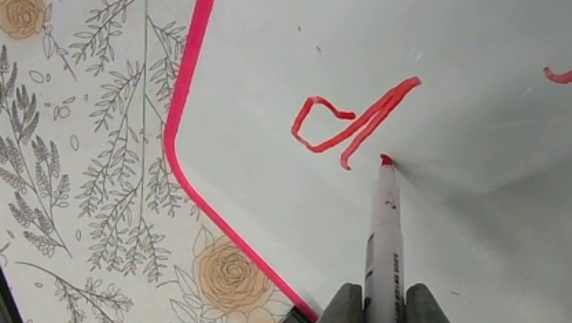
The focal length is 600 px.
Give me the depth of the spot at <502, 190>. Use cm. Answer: 16.0 centimetres
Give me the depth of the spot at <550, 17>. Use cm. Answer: 12.8 centimetres
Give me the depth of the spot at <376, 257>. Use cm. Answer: 14.8 centimetres
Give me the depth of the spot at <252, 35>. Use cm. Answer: 20.0 centimetres
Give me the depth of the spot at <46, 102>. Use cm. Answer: 33.3 centimetres
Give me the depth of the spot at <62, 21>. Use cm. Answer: 33.5 centimetres
